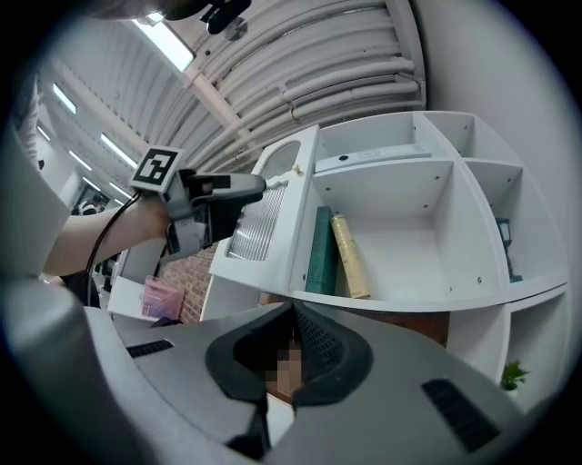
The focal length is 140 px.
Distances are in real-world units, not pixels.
- Distance (pixel (365, 176), pixel (280, 185)): 0.258 metres.
- Euclidean pixel (230, 239)–pixel (362, 291): 0.404 metres.
- pixel (362, 291) z-depth: 0.272 metres.
- pixel (251, 115) z distance from camera: 1.031 metres.
- farther object (pixel (351, 141) | pixel (230, 239)): Pixel (351, 141).
- pixel (251, 115) distance from pixel (230, 163): 0.734 metres.
